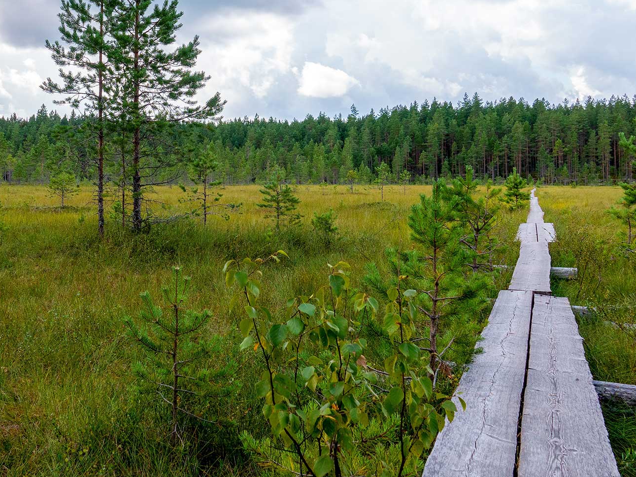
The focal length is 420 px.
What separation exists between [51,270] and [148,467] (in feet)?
17.6

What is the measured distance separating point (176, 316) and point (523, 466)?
1869 millimetres

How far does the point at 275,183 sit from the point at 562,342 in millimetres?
7231

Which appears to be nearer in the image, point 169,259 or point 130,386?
point 130,386

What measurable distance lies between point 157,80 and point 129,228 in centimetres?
328

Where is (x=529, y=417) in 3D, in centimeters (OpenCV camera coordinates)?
(113, 97, 241)

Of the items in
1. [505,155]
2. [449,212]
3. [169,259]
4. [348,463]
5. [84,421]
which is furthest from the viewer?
[505,155]

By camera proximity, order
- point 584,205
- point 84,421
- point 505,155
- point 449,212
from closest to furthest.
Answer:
point 84,421
point 449,212
point 584,205
point 505,155

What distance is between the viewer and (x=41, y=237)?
27.8 feet

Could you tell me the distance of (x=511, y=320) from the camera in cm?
402

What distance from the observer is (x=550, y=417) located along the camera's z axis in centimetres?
241

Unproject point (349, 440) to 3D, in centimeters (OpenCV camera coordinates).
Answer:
(8, 57, 117)

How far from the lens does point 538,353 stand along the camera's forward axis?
3.33m

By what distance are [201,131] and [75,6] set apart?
3602 millimetres

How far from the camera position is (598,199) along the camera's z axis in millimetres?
24572

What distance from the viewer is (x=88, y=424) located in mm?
2357

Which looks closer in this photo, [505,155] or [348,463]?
[348,463]

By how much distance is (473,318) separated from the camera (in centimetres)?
381

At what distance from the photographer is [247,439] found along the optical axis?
182 centimetres

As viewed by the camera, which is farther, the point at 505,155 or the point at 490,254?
the point at 505,155

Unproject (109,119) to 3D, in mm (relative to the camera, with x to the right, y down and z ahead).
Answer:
(-4321, -2451, 8179)

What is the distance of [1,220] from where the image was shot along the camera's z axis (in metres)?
10.9

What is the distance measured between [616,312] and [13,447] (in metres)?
5.81
